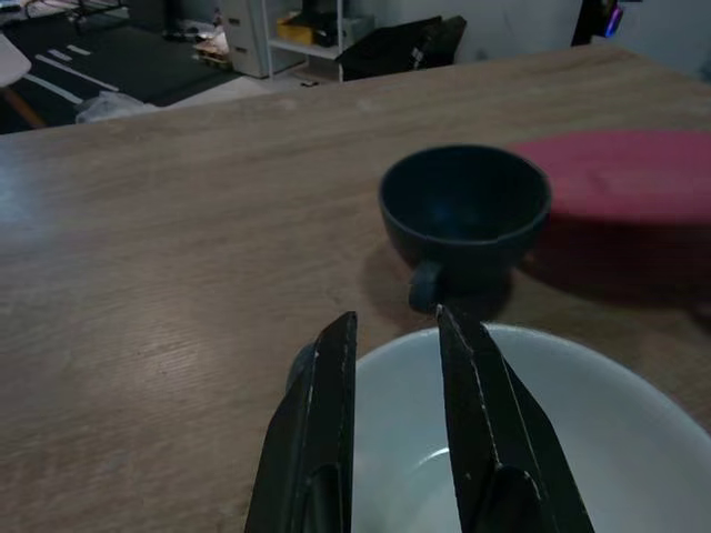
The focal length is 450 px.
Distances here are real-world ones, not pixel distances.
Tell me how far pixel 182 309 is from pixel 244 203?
0.116 metres

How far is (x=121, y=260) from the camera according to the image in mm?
317

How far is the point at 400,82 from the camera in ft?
1.762

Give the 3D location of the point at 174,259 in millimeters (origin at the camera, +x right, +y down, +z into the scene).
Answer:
(-129, -5, 316)

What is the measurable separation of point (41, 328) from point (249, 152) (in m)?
0.231

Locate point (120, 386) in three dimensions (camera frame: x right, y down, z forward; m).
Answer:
(-0.127, 0.064, 0.239)

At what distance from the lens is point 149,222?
0.351 m

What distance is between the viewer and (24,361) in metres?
0.253

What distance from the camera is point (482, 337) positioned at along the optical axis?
0.294ft

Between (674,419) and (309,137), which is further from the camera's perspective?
(309,137)

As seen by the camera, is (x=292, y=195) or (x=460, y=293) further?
(x=292, y=195)

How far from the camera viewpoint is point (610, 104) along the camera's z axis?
0.462 meters

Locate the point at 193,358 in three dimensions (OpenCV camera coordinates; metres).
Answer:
(-0.092, 0.051, 0.250)

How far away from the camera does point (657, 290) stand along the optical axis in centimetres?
27.2

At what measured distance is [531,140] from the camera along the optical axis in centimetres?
41.4

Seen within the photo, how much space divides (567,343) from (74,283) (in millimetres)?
300

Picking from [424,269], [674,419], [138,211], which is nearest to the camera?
[674,419]

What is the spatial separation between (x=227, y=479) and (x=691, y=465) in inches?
7.29

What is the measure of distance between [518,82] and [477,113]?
100 millimetres

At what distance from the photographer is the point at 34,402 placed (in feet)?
0.766

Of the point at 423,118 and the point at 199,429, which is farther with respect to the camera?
the point at 423,118

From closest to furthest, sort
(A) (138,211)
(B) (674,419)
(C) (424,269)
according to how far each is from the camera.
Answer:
(B) (674,419), (C) (424,269), (A) (138,211)
